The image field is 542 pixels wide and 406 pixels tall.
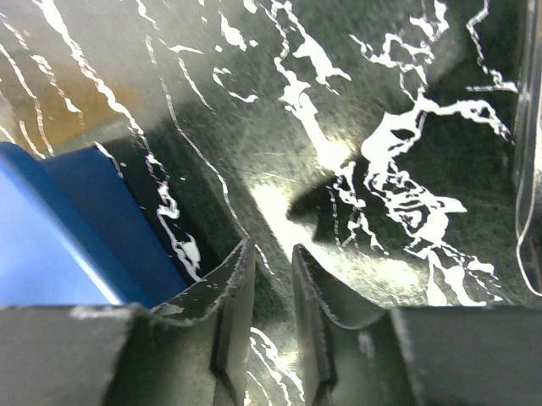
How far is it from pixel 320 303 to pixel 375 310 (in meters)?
0.013

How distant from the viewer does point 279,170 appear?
0.148 m

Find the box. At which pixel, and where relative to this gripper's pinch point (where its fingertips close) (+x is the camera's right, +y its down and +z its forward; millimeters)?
[76,228], offset (-90, -9, 3)

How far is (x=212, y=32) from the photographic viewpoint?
13.7 centimetres

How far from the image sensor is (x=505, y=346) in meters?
0.032

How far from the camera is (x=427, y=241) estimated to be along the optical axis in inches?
4.98

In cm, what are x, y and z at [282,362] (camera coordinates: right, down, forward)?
(0.5, 9.6, 20.4)

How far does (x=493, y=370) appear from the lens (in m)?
0.030

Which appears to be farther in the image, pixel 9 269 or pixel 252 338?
pixel 252 338

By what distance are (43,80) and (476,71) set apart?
243 mm

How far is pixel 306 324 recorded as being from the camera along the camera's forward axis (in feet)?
0.304

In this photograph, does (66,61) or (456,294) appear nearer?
(456,294)

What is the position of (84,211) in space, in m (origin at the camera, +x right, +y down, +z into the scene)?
(-0.104, 0.002, 0.180)

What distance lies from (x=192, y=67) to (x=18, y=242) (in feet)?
0.388

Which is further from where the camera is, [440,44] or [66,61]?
[66,61]

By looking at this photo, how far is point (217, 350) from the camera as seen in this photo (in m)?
0.071

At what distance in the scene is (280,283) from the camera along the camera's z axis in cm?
17.6

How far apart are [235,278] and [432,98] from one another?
85 mm
